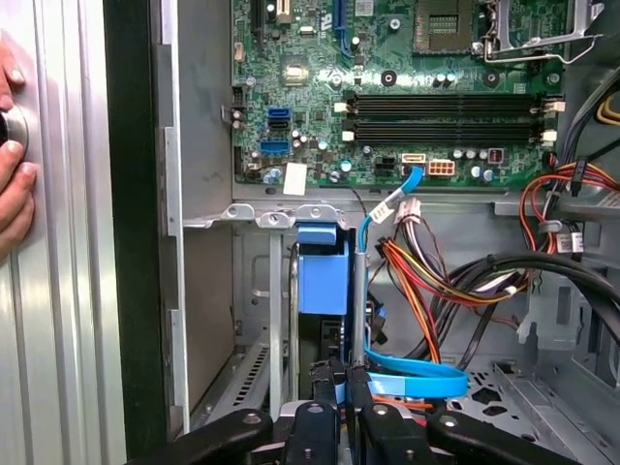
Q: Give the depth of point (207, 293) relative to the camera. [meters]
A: 0.267 meters
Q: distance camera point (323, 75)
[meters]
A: 0.297 meters
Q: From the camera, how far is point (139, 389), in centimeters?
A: 16.5 centimeters
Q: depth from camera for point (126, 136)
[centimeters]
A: 15.3 centimeters
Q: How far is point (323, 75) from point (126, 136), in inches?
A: 7.4 inches
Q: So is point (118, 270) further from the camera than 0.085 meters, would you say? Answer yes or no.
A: yes
